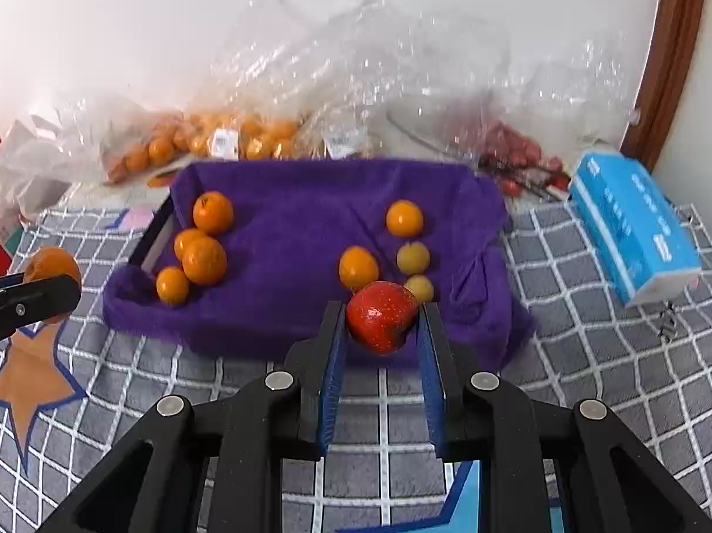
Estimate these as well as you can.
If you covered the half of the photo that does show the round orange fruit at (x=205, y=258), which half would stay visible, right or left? right
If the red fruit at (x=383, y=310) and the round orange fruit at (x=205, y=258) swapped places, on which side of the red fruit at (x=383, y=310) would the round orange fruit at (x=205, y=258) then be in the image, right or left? right
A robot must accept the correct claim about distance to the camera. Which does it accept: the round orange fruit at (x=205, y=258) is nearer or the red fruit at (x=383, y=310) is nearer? the red fruit is nearer
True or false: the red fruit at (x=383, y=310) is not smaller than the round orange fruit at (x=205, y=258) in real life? false
